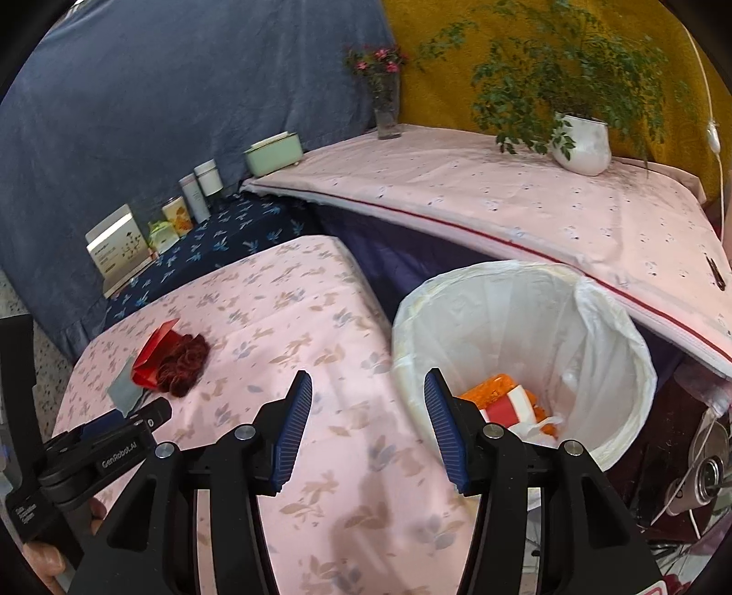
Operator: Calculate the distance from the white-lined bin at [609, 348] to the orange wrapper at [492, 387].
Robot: 6.9 inches
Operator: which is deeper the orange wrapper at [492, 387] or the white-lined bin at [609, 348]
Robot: The orange wrapper
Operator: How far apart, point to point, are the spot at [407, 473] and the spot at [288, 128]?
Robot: 46.1 inches
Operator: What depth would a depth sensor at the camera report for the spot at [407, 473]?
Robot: 6.9 inches
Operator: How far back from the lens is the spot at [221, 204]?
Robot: 36.9 inches
